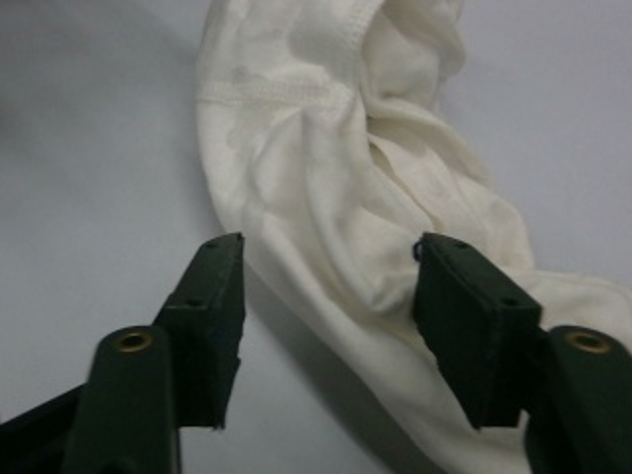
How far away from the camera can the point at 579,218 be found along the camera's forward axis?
6.66 inches

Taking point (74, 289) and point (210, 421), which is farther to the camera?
point (74, 289)

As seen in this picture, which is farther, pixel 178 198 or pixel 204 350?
pixel 178 198

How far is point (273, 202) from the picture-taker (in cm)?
10.6

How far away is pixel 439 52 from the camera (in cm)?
16.5

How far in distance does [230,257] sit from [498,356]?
52 millimetres

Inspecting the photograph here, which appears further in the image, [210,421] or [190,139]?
[190,139]

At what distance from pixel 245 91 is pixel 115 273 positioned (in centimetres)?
7.2

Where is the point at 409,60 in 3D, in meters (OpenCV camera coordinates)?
(0.033, -0.062, 0.152)

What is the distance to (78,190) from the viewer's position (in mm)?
156

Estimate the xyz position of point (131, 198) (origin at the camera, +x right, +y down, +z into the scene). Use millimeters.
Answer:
(-69, -14, 156)

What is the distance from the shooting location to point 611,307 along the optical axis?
0.118 metres

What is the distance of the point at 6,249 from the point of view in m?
0.140

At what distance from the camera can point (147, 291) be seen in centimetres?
13.4

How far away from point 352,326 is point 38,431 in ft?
0.199

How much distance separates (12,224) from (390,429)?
0.143 meters

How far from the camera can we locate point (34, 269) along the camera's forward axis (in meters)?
0.136
